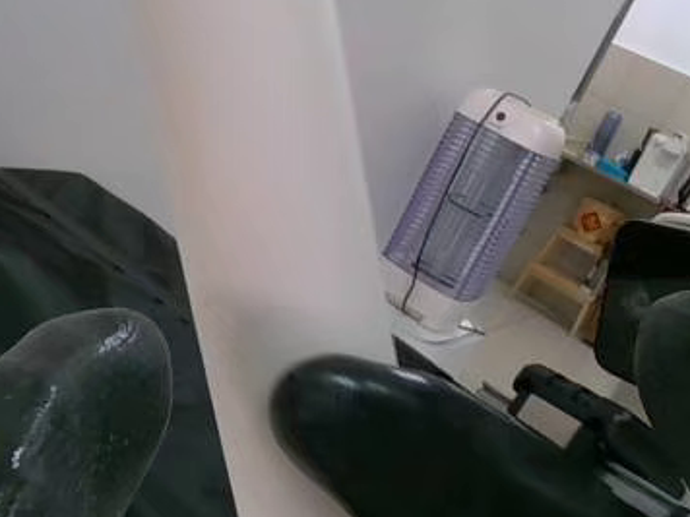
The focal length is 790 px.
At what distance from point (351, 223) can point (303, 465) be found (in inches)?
1.84

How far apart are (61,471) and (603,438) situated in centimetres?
14.3

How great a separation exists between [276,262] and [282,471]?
1.61 inches

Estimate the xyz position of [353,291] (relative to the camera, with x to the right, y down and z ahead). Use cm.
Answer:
(0.2, 0.7, 15.3)

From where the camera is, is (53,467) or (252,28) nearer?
(53,467)

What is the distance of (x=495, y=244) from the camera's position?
1.291 metres

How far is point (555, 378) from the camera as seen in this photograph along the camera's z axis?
8.04 inches

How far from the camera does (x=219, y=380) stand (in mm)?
155

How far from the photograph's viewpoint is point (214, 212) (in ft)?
0.477

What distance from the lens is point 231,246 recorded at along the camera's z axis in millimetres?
146

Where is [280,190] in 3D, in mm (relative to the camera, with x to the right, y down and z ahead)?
(-12, -12, 144)

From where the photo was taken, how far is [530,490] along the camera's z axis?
0.144 m

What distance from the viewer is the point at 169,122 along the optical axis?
14.6 centimetres

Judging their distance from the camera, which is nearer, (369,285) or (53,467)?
(53,467)

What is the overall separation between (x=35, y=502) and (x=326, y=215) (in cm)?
9.2

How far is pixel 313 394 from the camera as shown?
13.4 cm

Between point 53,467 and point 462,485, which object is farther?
point 462,485

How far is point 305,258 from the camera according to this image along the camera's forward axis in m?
0.147

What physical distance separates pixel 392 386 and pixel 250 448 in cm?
3.4

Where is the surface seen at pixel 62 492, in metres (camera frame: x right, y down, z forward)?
(-0.025, 0.021, 0.068)

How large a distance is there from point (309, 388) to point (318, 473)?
0.051 ft
